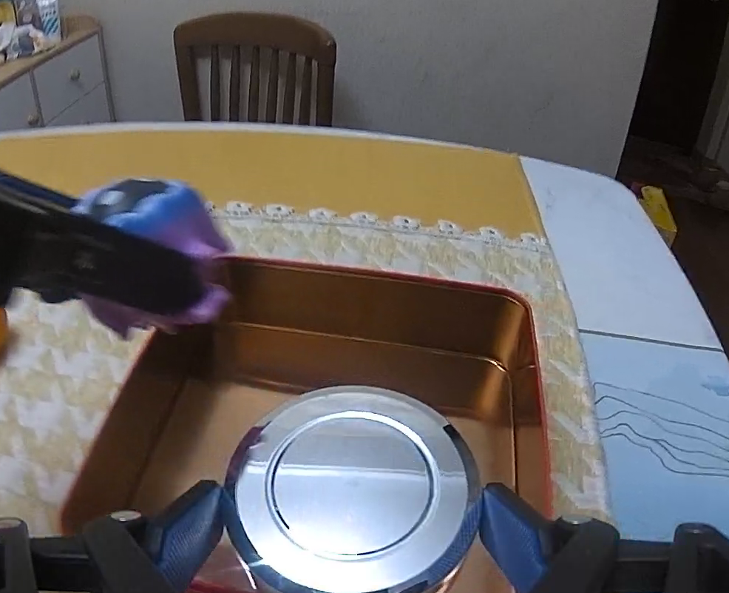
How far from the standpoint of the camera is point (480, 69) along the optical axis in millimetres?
1177

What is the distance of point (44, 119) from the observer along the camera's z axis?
0.989 meters

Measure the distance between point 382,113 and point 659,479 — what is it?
1.138 m

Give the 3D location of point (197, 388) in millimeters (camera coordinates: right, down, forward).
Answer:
(-94, 50, 298)

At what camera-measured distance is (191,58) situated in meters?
1.177

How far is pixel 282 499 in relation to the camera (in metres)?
0.121

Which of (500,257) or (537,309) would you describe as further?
(500,257)

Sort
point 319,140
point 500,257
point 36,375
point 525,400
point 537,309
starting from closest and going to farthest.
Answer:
point 525,400
point 36,375
point 537,309
point 500,257
point 319,140

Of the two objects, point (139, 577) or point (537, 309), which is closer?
point (139, 577)

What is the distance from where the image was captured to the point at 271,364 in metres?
0.317

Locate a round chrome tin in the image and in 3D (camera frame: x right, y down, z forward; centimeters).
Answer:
[352,488], at (-0.3, 4.4, 12.3)

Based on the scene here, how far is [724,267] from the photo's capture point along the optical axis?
1851mm

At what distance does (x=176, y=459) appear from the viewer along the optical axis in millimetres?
262

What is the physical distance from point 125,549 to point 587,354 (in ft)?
1.092

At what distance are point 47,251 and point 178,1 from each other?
129.4cm

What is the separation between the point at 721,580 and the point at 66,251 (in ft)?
0.415

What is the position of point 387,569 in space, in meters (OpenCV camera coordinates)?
(0.005, 0.058, 0.108)

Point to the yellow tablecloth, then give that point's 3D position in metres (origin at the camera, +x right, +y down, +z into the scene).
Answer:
(19, 421), at (-0.208, 0.070, 0.279)

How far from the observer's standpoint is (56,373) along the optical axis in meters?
0.310
